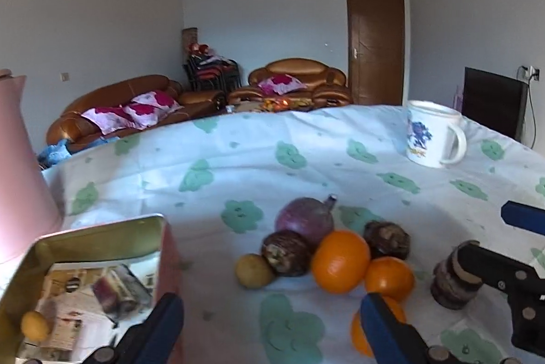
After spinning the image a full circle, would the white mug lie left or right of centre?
Right.

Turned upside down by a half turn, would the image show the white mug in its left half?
Yes.

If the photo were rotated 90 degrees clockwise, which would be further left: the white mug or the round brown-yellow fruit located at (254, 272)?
The round brown-yellow fruit.

